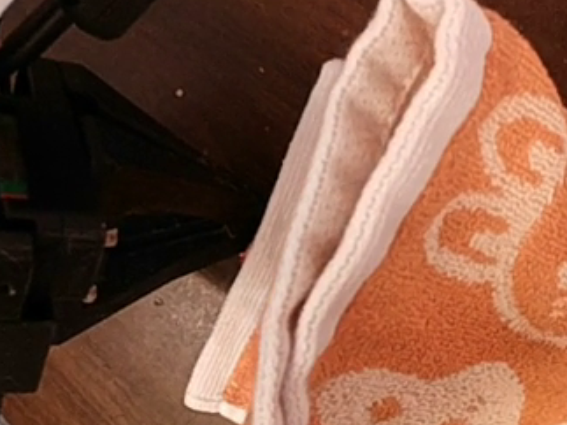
Of the two, the surface at (148, 137) and the surface at (243, 259), the one nearest the camera is the surface at (148, 137).
Comparing how far the surface at (92, 380) and the surface at (422, 338) are from the camera, the farther is the surface at (92, 380).
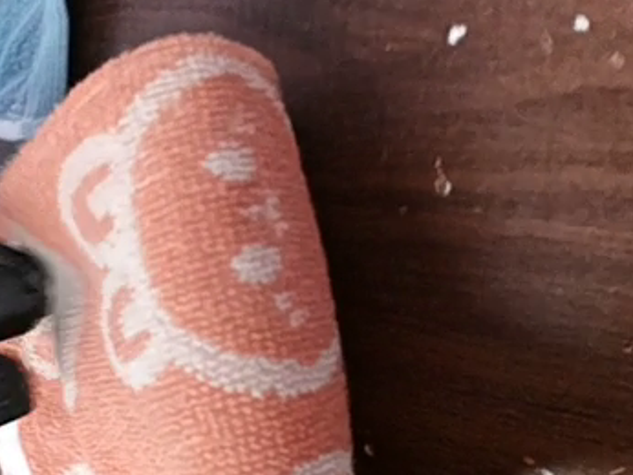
Of the two, the surface at (37, 203) and the surface at (240, 225), the one nearest the camera is the surface at (240, 225).
Comparing how far the surface at (341, 81) and the surface at (284, 117) are from the camera, the farther is the surface at (341, 81).
